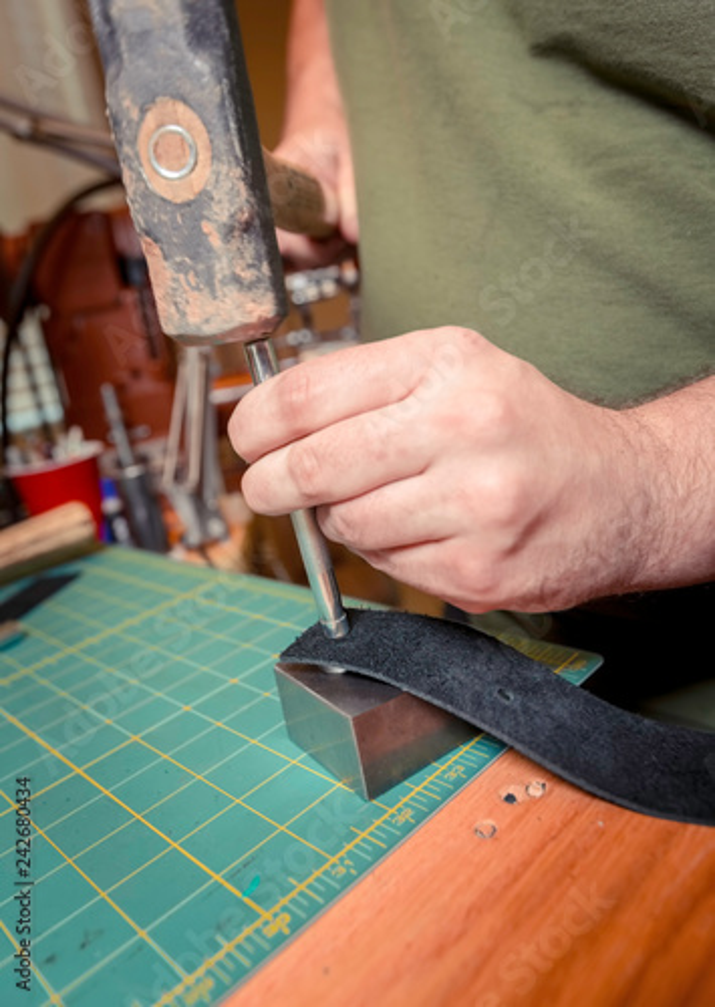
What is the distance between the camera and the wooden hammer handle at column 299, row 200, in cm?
~33.0 cm
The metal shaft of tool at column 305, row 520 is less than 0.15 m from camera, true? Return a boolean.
false
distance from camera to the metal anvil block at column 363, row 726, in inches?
~9.9 in
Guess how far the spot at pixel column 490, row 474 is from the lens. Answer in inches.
~8.6 in
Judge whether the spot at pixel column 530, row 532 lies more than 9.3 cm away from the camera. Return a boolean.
true
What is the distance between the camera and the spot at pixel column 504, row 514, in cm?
~21.9 cm
